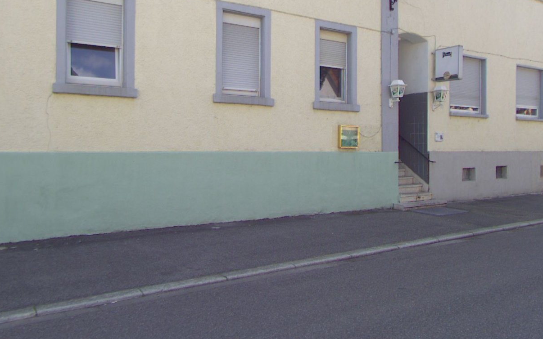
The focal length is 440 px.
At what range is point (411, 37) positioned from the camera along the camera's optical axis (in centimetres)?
1143

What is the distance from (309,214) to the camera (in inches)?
354

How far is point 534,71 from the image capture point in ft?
47.8

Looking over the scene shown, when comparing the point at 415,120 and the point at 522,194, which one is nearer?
the point at 415,120

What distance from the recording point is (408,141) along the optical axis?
11603 millimetres

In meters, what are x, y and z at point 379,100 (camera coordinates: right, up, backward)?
(2.48, 1.53, -10.29)

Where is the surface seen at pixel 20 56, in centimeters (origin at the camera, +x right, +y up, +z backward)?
(-363, 156, -610)

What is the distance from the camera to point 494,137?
13.2 m

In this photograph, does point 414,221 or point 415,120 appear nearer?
point 414,221

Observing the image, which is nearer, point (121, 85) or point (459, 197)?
point (121, 85)

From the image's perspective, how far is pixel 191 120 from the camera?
25.2 ft

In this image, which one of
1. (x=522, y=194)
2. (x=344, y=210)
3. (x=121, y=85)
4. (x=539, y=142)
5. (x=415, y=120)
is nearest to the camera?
(x=121, y=85)

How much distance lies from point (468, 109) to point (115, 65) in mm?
9600

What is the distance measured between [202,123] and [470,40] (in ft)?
27.7

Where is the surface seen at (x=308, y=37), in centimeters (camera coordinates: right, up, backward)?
(76, 263, -905)

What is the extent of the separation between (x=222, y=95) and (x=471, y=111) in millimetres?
7707

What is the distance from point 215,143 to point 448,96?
7.21 meters

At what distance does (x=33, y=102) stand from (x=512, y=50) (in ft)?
43.3

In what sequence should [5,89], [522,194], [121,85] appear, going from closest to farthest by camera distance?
[5,89] → [121,85] → [522,194]

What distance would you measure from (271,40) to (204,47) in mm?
1478

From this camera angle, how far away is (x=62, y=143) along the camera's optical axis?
6.50 meters

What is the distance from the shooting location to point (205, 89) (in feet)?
25.6

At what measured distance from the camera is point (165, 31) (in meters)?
7.29
